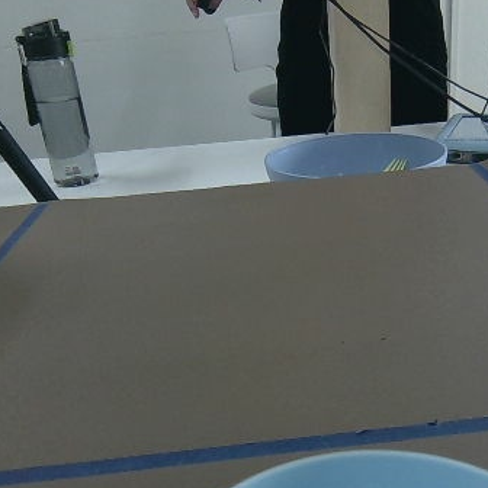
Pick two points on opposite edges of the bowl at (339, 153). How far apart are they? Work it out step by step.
Real size ≈ 19.8 cm
Edges: (264, 161), (445, 145)
Size in pixels = sqrt((445 - 264)^2 + (161 - 145)^2) = 182 px
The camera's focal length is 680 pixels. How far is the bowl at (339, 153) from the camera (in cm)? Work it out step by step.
Depth = focal length * real size / size in pixels = 680 * 19.8 / 182 = 74.0 cm
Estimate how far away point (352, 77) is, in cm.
113.5
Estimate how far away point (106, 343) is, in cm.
37.6
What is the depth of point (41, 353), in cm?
37.1
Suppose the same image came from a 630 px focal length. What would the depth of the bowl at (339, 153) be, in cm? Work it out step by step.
Depth = focal length * real size / size in pixels = 630 * 19.8 / 182 = 68.5 cm
